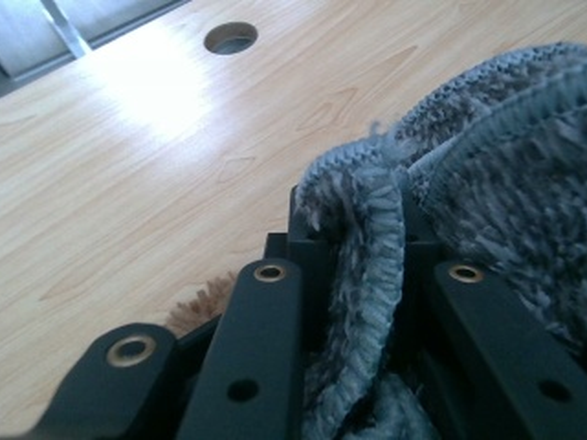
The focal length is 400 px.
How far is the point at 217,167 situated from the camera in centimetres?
28.1

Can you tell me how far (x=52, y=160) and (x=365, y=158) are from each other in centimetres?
29.2

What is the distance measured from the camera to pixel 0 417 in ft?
0.68

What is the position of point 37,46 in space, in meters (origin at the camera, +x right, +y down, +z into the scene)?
(-0.941, -0.641, 1.517)

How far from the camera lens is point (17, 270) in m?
0.26

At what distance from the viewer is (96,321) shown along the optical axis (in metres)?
0.23

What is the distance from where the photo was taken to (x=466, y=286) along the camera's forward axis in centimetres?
7.1

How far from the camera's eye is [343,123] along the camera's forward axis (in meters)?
0.29

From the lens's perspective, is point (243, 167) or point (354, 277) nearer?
point (354, 277)

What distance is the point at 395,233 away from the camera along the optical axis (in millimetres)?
81

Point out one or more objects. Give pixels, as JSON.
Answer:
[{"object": "grey garment", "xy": [575, 165]}]

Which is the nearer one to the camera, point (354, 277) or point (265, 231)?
point (354, 277)

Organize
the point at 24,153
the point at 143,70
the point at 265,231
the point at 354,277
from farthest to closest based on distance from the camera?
the point at 143,70, the point at 24,153, the point at 265,231, the point at 354,277

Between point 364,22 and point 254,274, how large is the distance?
1.118ft

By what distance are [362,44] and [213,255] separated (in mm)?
223

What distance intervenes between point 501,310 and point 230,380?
45 mm

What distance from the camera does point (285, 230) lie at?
246 millimetres

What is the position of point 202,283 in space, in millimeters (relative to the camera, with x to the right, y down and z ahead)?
(-52, 37, 234)
